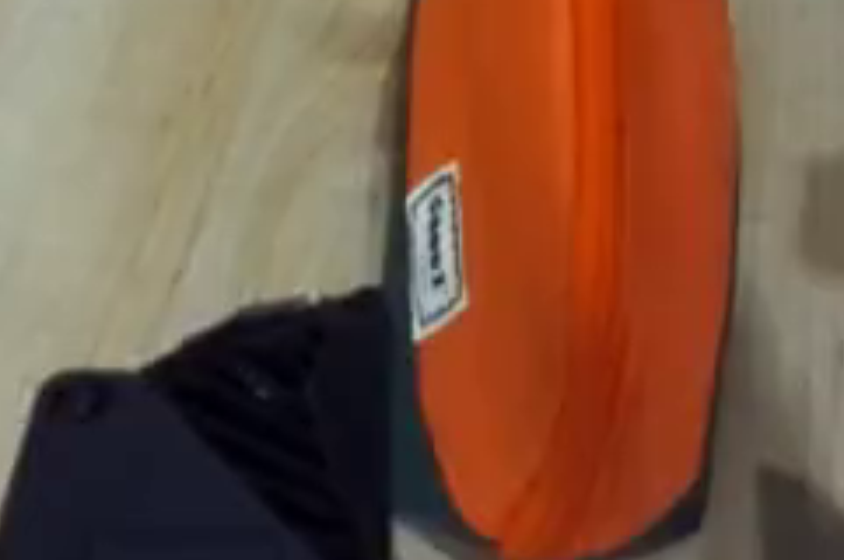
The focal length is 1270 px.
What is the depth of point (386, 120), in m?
0.36
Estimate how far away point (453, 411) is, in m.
0.27
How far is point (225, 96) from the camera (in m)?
0.36
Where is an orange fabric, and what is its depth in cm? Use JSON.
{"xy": [572, 36], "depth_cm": 25.4}
